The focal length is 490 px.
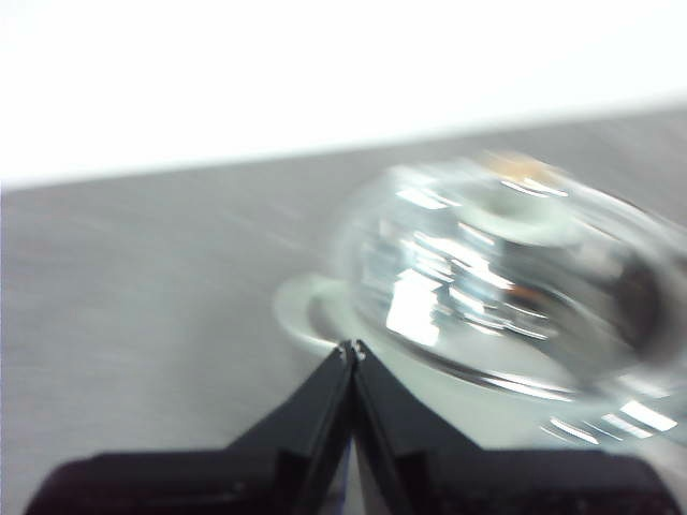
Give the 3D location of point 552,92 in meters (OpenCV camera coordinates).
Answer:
(0.366, -0.303, 0.895)

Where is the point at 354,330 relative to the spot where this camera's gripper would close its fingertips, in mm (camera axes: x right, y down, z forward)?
(2, 18, 167)

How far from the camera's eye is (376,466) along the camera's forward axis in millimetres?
89

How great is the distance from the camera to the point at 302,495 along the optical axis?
0.226 feet

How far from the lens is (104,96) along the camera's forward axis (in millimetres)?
698

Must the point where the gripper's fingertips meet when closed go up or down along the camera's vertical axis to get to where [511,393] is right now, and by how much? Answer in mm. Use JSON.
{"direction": "down", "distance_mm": 43}

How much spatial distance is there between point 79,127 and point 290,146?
0.31 meters

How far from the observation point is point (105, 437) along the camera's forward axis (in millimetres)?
373

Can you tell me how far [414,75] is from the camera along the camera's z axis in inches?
31.74

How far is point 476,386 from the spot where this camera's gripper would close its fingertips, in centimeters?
13.8

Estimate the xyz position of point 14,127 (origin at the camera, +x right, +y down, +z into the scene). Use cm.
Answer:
(-47.7, -18.6, 69.2)

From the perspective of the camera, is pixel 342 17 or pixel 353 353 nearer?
pixel 353 353

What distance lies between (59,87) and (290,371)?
21.56 inches

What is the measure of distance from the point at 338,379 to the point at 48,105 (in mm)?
758

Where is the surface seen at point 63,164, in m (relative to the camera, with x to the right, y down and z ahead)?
(-0.432, -0.141, 0.736)

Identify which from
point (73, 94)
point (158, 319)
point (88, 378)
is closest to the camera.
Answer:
point (88, 378)

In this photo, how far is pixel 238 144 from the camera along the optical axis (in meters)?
0.79

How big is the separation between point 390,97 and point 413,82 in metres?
0.05

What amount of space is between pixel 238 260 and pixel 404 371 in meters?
0.35

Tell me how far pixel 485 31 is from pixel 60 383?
2.519 feet

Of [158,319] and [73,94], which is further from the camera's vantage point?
[73,94]

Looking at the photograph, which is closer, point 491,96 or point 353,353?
point 353,353

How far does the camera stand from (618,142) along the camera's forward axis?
831 millimetres

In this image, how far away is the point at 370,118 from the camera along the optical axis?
2.709 feet

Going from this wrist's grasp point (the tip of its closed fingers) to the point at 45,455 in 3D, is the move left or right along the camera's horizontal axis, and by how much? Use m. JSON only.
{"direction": "left", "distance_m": 0.226}

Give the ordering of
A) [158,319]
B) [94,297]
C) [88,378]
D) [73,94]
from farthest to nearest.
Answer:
1. [73,94]
2. [94,297]
3. [158,319]
4. [88,378]

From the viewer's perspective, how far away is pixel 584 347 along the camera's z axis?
39.8 centimetres
